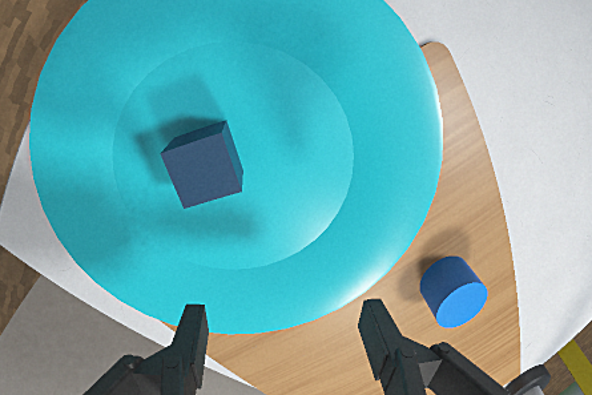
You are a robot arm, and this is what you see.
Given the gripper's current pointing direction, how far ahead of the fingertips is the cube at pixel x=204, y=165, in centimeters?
3.5
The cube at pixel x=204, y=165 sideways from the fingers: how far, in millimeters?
left 32
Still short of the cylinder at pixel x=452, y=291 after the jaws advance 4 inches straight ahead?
nope
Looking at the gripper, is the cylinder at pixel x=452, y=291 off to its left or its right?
right
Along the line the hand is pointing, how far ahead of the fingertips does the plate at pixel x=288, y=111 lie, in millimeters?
63
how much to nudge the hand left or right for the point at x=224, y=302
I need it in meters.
left 0.033
